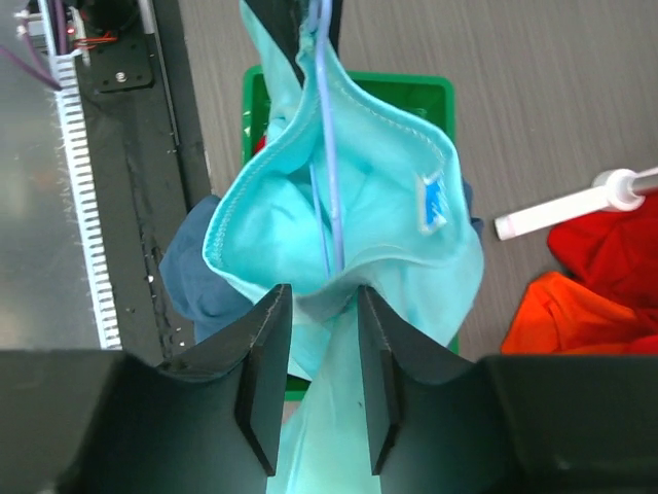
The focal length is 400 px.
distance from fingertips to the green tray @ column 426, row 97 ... 42.6 cm
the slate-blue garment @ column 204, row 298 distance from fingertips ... 23.5 cm
